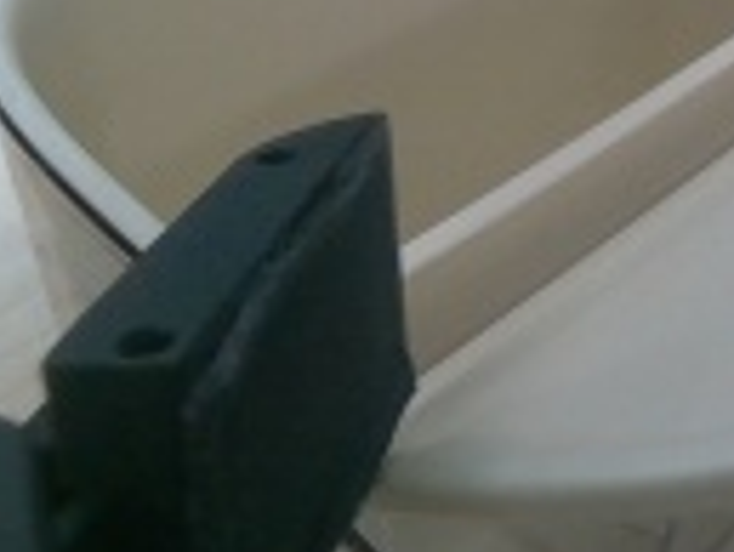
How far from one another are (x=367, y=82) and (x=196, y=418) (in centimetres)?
13.9

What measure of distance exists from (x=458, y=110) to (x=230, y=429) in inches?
6.08

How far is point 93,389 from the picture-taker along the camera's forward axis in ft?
0.23

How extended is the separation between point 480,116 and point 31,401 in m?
0.12

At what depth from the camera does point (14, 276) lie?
0.31 metres

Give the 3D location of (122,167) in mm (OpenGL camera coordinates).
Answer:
(-31, 15, -173)

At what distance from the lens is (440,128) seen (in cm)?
22.1

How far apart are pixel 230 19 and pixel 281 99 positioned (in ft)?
0.06

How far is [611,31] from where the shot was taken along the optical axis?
23.4cm

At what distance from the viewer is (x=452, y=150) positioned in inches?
8.89

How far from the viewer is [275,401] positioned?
79 mm

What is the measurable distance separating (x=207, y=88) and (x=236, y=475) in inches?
4.52

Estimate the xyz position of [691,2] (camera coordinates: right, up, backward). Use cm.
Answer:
(6.1, 5.2, -23.0)

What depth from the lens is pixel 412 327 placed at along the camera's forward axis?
0.10m

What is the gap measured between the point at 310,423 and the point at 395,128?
0.13 m

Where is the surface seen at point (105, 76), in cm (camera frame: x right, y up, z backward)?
(-3.2, 2.6, -16.7)

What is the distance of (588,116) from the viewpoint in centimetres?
24.4

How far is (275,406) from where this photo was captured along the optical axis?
0.261ft
